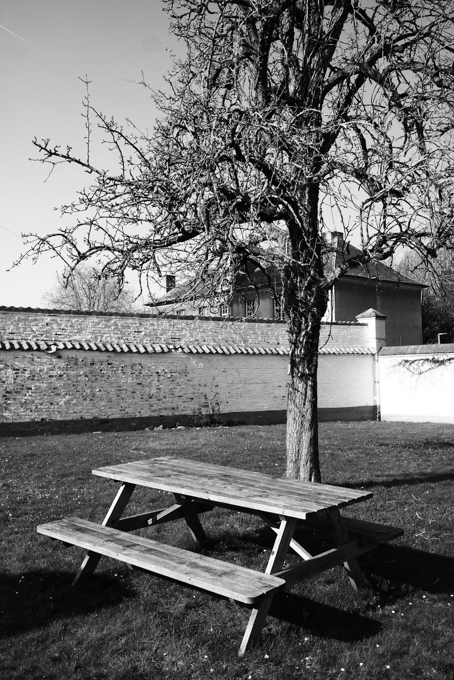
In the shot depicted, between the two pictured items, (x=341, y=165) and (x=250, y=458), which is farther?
(x=250, y=458)

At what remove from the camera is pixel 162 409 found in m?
16.1

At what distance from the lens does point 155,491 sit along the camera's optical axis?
6984 millimetres

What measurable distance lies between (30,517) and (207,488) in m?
2.74

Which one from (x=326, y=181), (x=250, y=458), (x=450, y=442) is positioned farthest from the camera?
(x=450, y=442)

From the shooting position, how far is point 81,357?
14.9 meters

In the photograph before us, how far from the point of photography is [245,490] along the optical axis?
4.04 metres

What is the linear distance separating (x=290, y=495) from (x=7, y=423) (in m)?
11.5

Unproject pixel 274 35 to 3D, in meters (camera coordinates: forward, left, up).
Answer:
(6.81, -0.60, 3.87)

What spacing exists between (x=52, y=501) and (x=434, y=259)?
5396mm

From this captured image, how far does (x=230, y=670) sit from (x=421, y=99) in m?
6.02

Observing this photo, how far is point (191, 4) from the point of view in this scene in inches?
299

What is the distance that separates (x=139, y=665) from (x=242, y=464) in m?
6.05

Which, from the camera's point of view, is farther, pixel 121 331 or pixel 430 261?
pixel 121 331

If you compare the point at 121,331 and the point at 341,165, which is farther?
the point at 121,331

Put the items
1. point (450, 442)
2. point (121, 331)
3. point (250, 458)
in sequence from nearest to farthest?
point (250, 458) → point (450, 442) → point (121, 331)

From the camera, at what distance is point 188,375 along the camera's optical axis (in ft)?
54.5

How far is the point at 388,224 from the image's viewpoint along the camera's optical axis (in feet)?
18.8

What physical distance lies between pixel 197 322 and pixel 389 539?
532 inches

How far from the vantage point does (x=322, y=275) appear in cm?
662

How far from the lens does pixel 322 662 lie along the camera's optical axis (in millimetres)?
3123

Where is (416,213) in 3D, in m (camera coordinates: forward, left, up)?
(5.55, -1.97, 1.32)

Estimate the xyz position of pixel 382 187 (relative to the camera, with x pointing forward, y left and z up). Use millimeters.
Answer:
(5793, -1682, 1647)
